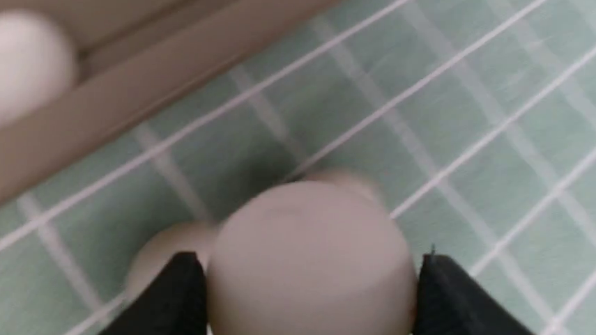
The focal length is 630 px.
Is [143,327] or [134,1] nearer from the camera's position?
[143,327]

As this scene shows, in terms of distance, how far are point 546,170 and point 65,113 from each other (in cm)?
21.2

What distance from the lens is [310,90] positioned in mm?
251

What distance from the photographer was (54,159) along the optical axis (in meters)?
0.12

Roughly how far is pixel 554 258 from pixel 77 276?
18.4cm

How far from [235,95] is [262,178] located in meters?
0.03

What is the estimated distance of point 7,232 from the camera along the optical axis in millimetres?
205

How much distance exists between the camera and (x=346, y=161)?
0.25 m

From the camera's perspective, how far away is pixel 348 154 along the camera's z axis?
0.25m

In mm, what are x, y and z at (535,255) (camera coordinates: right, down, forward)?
(96, 36, 258)

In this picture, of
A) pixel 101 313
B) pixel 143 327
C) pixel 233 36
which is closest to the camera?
pixel 143 327

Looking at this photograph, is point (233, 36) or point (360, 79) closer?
point (233, 36)

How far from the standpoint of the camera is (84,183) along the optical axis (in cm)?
21.6

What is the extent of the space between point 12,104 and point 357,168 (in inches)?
4.91

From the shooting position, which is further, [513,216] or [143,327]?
[513,216]

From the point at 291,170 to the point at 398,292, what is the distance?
131 mm

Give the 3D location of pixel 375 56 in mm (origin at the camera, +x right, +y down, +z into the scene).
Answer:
(33, -47, 265)

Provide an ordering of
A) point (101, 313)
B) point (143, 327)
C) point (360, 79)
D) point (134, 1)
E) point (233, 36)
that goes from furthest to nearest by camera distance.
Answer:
point (360, 79) > point (134, 1) > point (101, 313) > point (233, 36) > point (143, 327)

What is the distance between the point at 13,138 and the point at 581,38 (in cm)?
26.8

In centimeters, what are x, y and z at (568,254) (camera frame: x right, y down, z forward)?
(11.2, 3.6, 26.2)

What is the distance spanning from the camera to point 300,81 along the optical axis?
0.826ft

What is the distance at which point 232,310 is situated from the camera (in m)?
0.11

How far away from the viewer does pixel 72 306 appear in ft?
0.67
